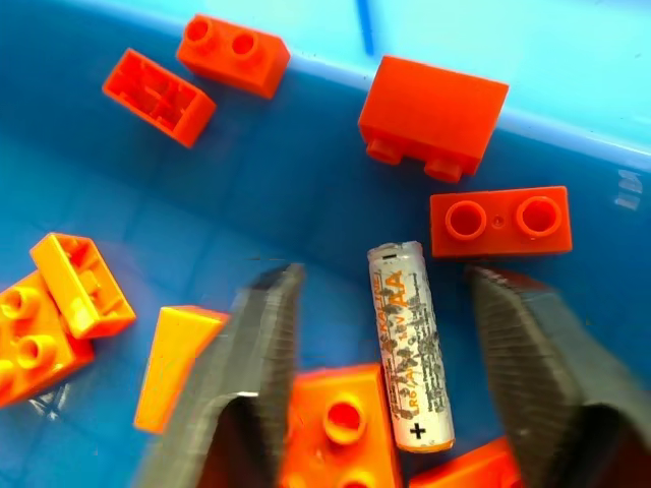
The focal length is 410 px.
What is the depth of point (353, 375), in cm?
9.8
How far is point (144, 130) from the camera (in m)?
0.136
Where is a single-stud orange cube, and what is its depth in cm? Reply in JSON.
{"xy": [430, 114], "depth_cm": 10.0}
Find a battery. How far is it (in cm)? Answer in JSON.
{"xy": [410, 345], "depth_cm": 10.0}
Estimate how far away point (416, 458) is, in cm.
10.4
